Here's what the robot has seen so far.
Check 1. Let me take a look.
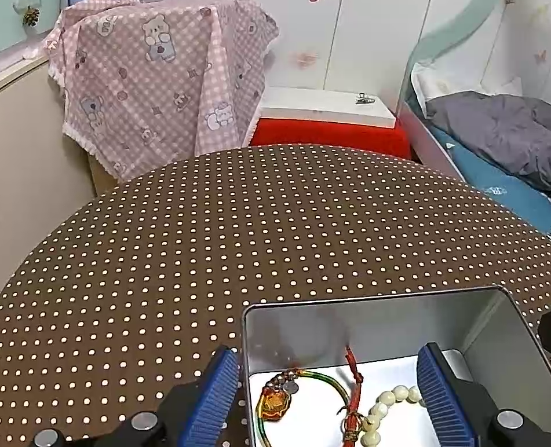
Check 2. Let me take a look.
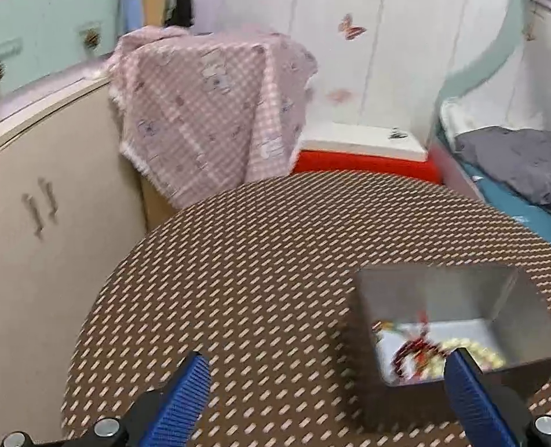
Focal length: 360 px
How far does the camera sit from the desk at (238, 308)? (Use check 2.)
approx. 287 millimetres

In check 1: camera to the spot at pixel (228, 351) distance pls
approx. 111 millimetres

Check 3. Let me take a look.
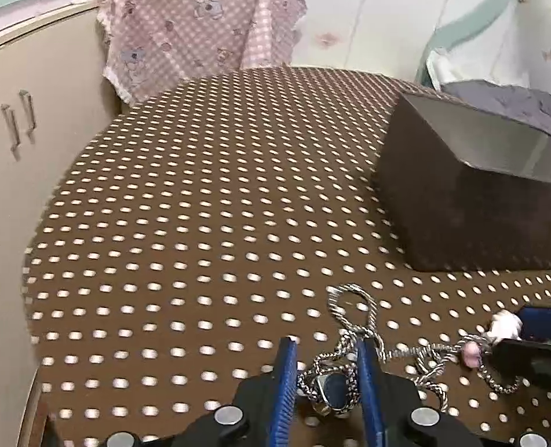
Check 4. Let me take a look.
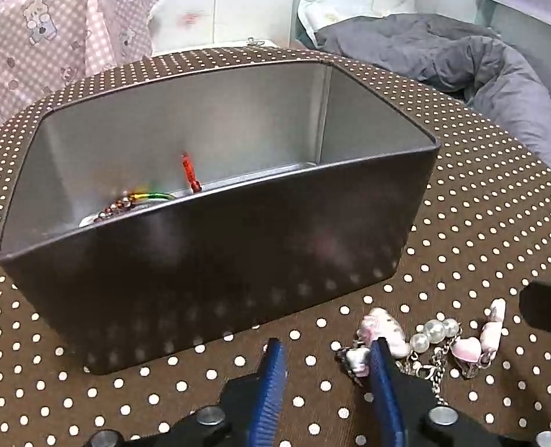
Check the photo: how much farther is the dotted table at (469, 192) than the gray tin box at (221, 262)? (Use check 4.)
approx. 100 millimetres

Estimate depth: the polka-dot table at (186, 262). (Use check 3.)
approx. 169 millimetres

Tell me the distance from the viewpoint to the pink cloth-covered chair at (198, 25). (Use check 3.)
approx. 888 millimetres

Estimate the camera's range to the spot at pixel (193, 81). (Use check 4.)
approx. 154 millimetres

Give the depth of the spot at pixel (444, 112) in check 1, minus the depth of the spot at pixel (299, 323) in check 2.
972 millimetres

